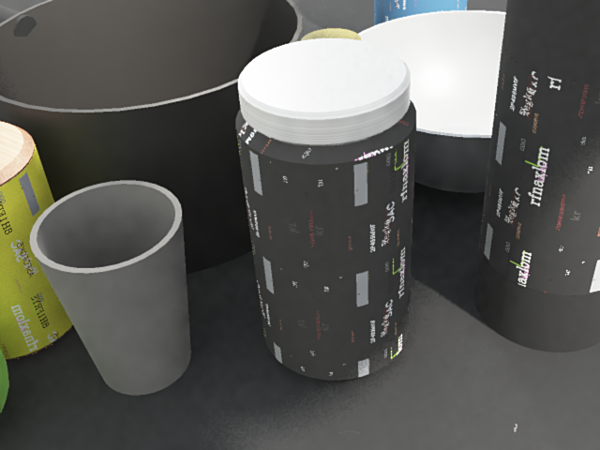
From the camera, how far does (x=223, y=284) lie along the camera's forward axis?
42.4 cm

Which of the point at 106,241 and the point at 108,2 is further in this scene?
the point at 108,2

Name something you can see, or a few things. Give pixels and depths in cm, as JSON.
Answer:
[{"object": "jar", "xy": [330, 202], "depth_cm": 28.8}]

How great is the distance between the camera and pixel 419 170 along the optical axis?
17.17 inches

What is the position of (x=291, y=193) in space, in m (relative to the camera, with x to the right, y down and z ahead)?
(-0.004, -0.013, 0.289)

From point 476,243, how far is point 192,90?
0.259 m

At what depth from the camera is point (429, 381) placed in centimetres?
35.8

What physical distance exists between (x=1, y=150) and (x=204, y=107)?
10.1cm

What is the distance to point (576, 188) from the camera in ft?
1.005

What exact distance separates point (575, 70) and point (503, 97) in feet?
0.133

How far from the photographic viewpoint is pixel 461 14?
1.775 feet

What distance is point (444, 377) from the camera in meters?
0.359

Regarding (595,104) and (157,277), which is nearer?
(595,104)

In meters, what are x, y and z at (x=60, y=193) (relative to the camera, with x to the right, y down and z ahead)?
(-0.134, -0.018, 0.402)

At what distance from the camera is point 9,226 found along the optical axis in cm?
34.2

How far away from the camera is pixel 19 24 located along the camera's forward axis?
0.474 metres

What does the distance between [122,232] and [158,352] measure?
2.53 inches

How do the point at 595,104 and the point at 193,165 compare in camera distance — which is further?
the point at 193,165
